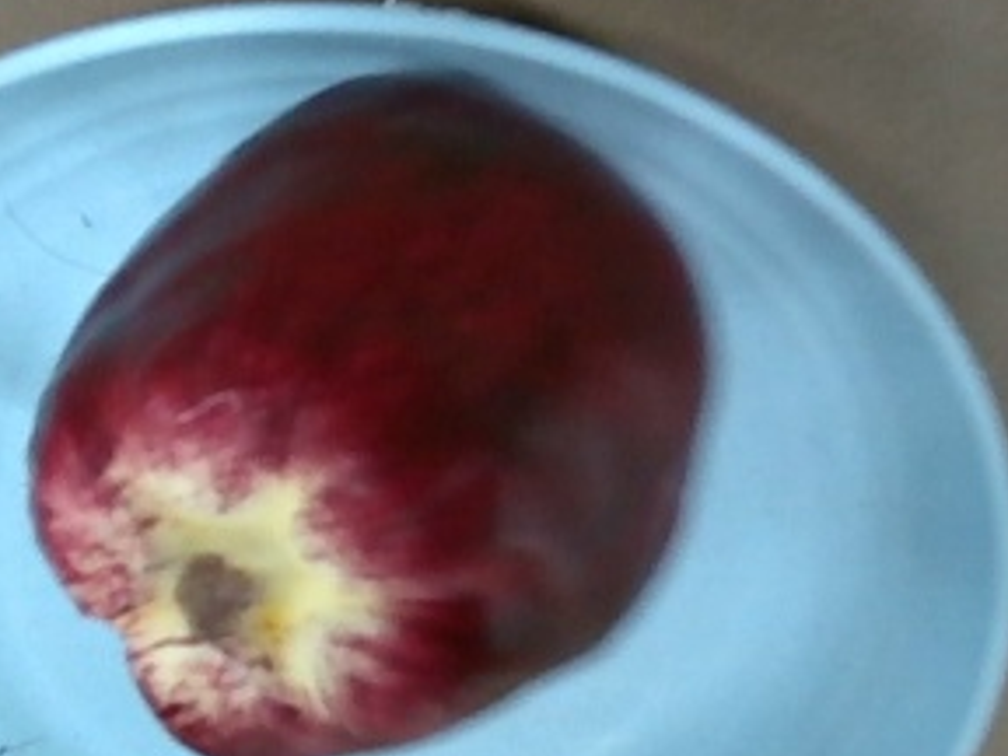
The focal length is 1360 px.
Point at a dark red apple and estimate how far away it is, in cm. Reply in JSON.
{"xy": [369, 425], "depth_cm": 12.8}
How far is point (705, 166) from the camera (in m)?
0.175
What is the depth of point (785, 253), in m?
0.185
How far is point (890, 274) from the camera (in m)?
0.177
